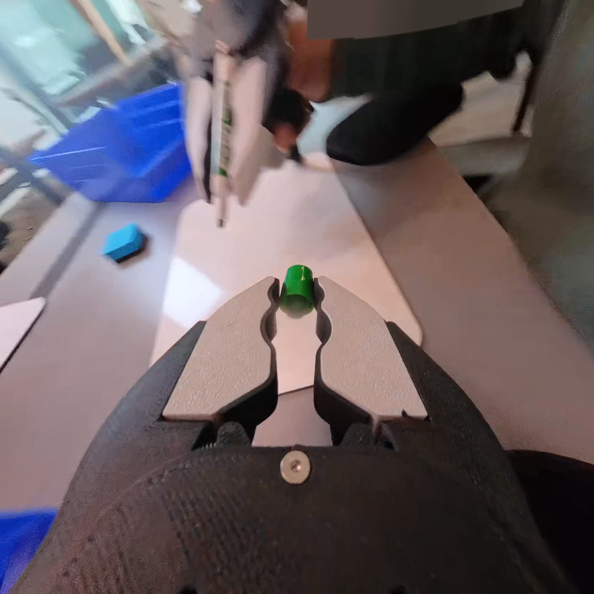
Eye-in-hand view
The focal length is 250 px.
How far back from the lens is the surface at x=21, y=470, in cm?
21.2 centimetres
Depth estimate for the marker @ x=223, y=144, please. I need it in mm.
188 millimetres
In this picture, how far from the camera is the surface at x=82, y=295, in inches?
13.5 inches
